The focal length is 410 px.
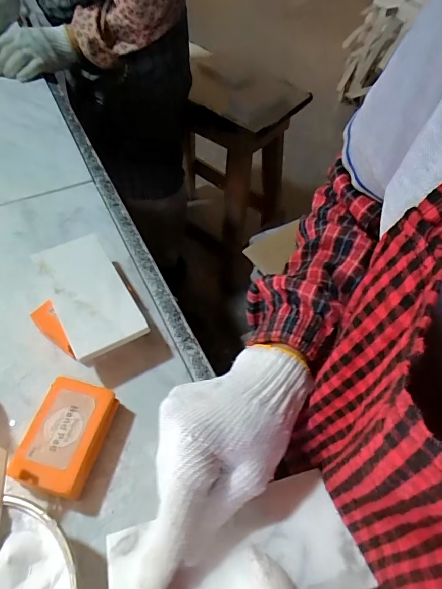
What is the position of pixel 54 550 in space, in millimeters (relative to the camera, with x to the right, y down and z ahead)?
(-121, 186, 290)

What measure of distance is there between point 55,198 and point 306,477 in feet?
1.644

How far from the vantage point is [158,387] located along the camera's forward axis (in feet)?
1.353

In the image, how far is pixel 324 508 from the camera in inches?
10.25

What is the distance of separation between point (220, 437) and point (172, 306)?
268 mm

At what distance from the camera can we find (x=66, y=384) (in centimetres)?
37.7

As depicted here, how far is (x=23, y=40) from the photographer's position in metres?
0.832

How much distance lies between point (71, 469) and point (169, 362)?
5.45 inches

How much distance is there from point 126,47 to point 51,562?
0.874 metres

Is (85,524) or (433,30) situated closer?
(433,30)

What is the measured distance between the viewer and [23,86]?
2.560ft

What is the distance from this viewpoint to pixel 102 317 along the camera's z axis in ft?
1.347

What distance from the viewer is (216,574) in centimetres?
23.5

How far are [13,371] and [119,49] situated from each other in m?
0.703

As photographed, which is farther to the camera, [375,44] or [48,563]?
[375,44]

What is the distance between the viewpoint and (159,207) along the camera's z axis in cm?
123.6

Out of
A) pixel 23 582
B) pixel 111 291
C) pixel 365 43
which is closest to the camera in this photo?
pixel 23 582

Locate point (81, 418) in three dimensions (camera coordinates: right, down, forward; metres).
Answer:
(-0.125, 0.111, 0.359)

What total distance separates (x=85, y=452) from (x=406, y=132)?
0.342 m

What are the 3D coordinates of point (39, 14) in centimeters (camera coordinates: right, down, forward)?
(-41.7, -64.4, 93.7)

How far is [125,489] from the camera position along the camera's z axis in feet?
1.158

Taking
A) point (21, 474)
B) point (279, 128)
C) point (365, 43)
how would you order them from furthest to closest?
point (365, 43) → point (279, 128) → point (21, 474)

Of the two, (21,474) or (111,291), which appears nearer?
(21,474)
